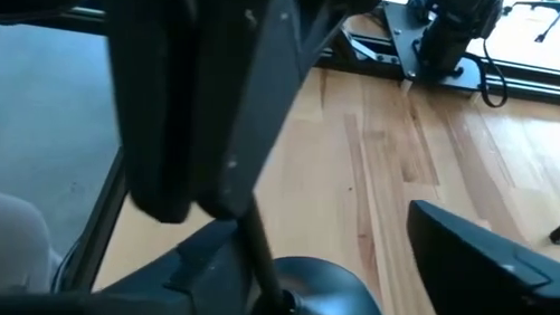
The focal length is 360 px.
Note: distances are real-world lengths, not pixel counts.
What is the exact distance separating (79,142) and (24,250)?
0.84 metres

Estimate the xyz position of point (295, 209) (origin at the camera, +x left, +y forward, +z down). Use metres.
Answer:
(-0.016, 0.347, 0.050)

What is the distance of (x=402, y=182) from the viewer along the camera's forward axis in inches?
15.19

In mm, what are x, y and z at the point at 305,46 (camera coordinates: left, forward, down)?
(-6, 81, -25)

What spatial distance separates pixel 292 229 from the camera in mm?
333

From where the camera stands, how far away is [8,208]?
63.0cm

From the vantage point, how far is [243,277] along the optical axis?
88 millimetres

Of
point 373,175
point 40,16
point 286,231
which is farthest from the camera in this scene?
point 373,175

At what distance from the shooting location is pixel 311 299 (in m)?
0.12

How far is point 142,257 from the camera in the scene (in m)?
0.30

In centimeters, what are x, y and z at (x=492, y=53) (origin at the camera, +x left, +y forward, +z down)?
(-35.1, 56.7, -17.3)

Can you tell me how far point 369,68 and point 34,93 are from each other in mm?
1500

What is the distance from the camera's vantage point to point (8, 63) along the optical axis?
1586 millimetres

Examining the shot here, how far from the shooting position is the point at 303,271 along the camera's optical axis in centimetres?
12.8

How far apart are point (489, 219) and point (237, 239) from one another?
37.3 centimetres

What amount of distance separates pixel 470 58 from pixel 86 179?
1.25m

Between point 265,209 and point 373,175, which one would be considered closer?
point 265,209

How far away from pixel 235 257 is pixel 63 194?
4.456 feet

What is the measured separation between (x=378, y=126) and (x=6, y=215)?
0.61 meters

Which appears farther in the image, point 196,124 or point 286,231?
point 286,231

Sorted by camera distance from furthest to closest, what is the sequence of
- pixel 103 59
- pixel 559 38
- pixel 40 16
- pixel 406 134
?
1. pixel 559 38
2. pixel 103 59
3. pixel 406 134
4. pixel 40 16

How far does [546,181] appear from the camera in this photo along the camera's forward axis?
41.6 cm

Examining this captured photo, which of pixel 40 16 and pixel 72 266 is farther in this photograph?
pixel 72 266
